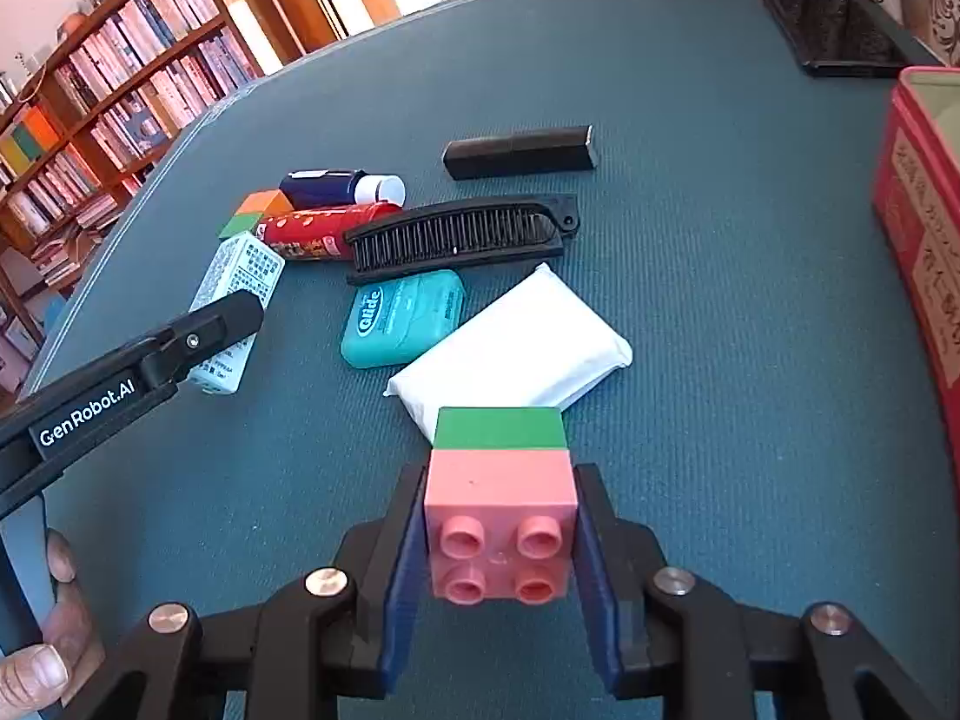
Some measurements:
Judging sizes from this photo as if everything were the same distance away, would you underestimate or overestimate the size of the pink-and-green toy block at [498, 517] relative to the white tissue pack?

overestimate

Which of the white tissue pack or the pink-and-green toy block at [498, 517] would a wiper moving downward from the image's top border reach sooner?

the white tissue pack

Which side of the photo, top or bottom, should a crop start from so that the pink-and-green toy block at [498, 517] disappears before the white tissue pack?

bottom

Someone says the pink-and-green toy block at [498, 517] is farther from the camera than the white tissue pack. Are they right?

no

